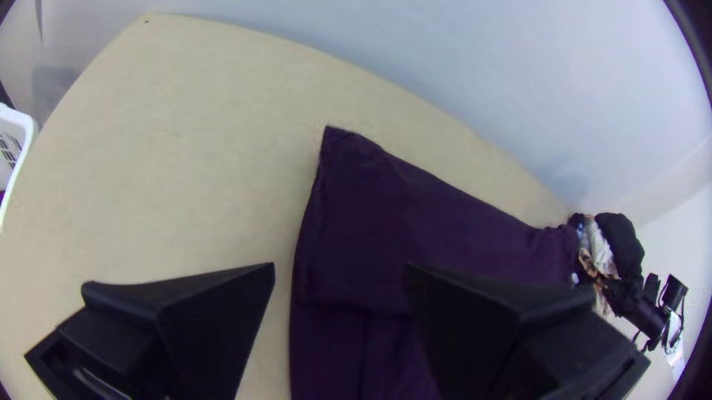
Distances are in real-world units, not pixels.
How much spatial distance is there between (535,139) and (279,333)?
580 mm

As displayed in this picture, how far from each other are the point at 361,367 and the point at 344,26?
1.265ft

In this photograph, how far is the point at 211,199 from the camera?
18.2cm

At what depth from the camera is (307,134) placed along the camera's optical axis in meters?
0.24

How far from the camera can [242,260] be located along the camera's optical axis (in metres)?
0.18

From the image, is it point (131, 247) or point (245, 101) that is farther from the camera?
point (245, 101)

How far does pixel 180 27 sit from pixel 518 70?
0.50 m

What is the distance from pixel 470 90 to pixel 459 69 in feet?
0.16

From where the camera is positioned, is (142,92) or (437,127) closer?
(142,92)

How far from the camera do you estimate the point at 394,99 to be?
0.32m

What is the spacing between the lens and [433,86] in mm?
359

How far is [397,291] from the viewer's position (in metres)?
0.20

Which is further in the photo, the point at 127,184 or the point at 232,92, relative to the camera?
the point at 232,92

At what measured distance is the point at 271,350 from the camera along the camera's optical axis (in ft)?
0.52

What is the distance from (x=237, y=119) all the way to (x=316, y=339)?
0.659 ft

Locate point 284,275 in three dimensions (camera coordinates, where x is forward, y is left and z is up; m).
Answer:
(0.184, 0.040, -0.053)

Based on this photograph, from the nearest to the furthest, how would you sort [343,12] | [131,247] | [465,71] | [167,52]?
1. [131,247]
2. [167,52]
3. [343,12]
4. [465,71]

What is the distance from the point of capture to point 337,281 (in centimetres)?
18.5

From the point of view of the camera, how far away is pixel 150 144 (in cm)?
17.3

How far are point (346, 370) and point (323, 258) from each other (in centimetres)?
9.2

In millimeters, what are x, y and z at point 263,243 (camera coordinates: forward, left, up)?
(187, 56, -29)

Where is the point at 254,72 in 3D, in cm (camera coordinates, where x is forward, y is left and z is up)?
(24.4, 9.1, 14.5)

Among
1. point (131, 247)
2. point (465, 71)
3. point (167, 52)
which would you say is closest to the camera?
point (131, 247)
